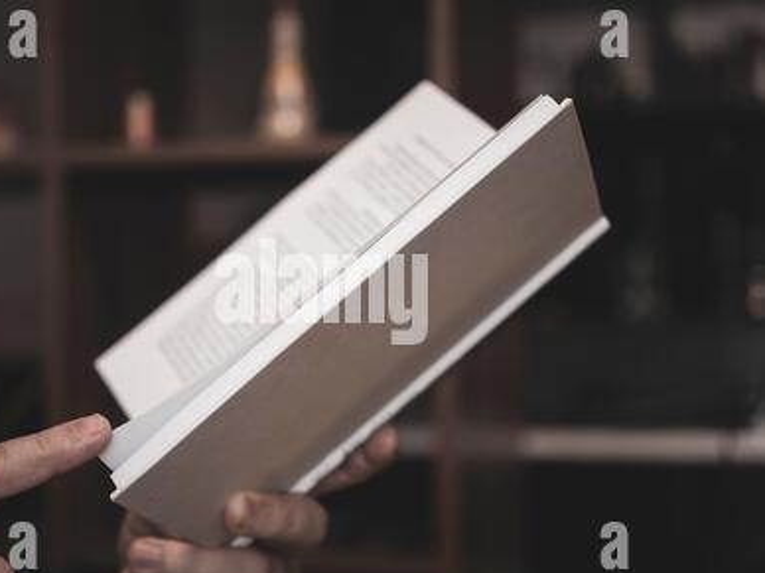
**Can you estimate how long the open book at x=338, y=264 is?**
8.8 inches.

